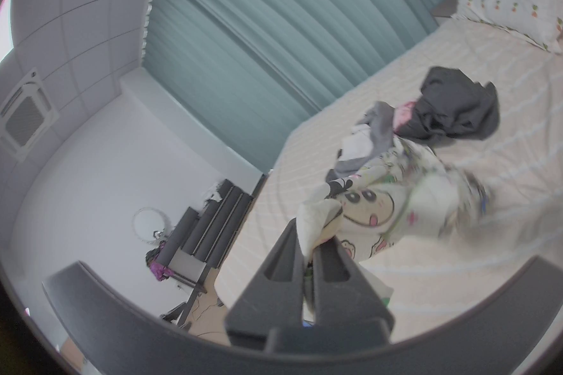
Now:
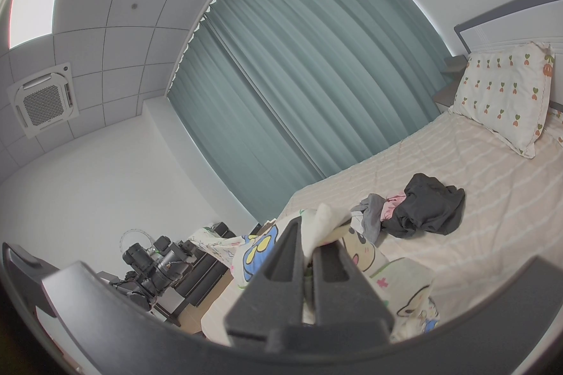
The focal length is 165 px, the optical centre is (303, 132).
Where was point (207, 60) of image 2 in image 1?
[174, 13]
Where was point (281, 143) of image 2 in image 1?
[269, 81]
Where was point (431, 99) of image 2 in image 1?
[429, 13]
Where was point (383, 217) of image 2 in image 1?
[397, 124]
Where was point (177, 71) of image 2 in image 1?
[146, 36]
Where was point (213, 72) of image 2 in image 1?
[183, 24]
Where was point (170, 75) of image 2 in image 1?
[139, 42]
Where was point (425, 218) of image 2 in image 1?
[457, 112]
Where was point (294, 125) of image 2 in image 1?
[279, 58]
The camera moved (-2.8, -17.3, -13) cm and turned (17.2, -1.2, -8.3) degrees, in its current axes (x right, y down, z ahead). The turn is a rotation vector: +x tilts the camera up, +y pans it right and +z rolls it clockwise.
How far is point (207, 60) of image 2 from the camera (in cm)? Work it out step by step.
Same point in image 1: (174, 13)
Lens distortion: too large to triangulate
Estimated depth: about 187.3 cm
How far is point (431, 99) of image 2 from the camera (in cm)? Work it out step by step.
Same point in image 1: (429, 13)
Lens distortion: too large to triangulate
Estimated depth: about 122.0 cm
